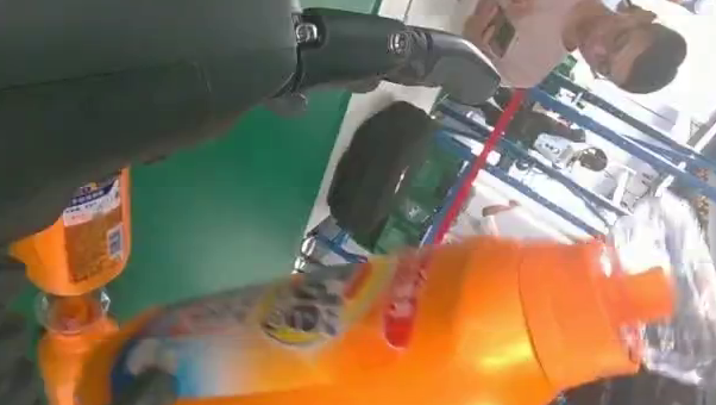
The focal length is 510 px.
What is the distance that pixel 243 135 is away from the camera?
2.228 feet

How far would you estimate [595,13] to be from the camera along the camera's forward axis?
1.318 meters

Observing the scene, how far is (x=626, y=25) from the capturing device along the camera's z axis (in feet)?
3.999

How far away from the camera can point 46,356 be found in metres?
0.505

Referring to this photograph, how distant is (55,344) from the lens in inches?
19.64

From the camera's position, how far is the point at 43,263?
0.400 meters

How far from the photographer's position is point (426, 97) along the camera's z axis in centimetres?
135.0
